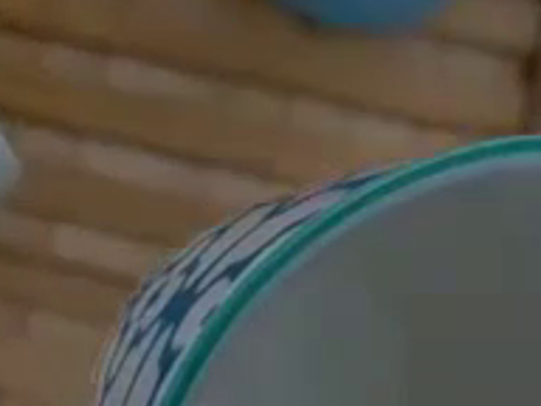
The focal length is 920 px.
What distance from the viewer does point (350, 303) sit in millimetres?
149

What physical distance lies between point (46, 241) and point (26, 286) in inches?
0.58

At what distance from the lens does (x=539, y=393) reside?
14.6 cm

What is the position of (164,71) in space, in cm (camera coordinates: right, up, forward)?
(-3.3, 4.0, 28.4)

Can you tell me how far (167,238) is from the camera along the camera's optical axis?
27.2cm

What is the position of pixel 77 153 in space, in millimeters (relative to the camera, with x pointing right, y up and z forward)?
(-59, 15, 275)

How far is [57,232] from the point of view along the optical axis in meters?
0.268

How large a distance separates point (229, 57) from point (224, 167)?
0.034 m

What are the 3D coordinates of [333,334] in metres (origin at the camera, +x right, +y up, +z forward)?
(0.009, -0.021, 0.151)

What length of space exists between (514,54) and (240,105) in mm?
81

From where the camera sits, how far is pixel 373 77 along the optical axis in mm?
292

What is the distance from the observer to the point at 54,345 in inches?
10.26

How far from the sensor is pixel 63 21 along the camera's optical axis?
0.928 ft

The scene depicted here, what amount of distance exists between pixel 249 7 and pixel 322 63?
0.028 m

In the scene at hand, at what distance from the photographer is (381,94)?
0.954 feet

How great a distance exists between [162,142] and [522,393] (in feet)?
0.513

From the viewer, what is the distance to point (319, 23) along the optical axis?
11.54 inches
